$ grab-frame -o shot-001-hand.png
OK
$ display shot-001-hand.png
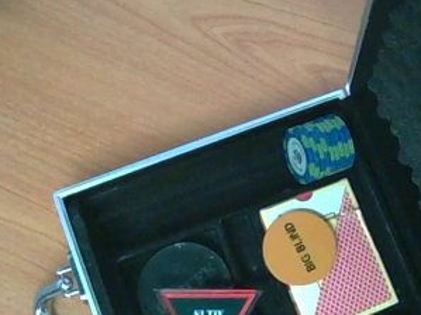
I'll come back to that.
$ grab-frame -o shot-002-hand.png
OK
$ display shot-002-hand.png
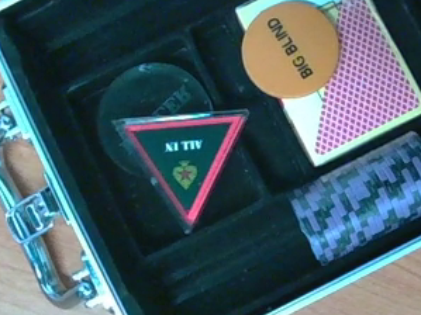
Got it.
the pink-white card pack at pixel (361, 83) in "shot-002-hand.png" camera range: 0.270 metres
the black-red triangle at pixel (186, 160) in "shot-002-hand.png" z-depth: 0.287 metres
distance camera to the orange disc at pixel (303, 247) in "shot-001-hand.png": 0.355 metres
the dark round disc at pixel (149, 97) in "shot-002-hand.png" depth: 0.300 metres
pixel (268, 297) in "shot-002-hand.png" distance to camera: 0.269 metres
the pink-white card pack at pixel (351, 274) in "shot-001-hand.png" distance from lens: 0.355 metres
